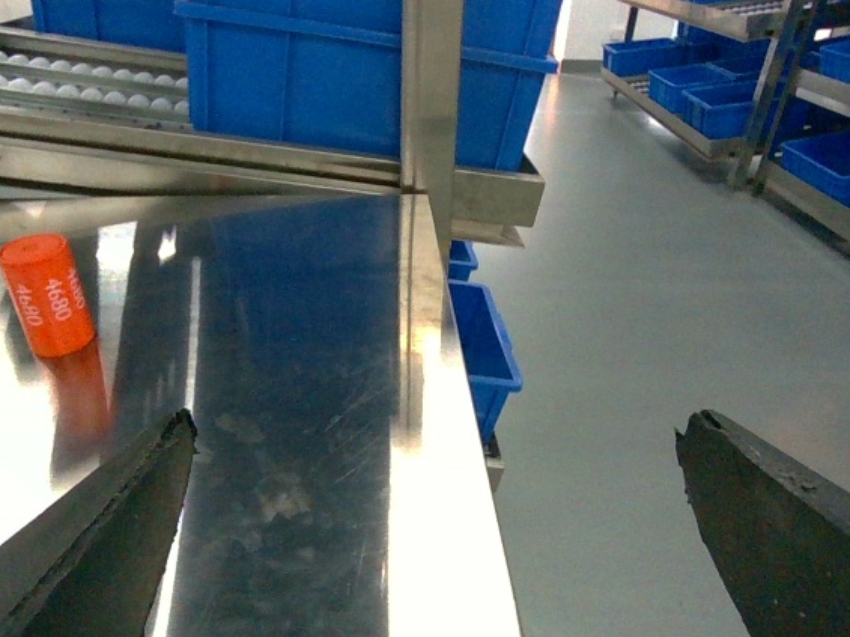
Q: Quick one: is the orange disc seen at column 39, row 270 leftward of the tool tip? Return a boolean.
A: true
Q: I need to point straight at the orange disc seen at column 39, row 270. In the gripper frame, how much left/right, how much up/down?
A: left 257 millimetres, down 132 millimetres
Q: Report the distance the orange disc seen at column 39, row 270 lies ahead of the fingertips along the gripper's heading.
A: 297 millimetres
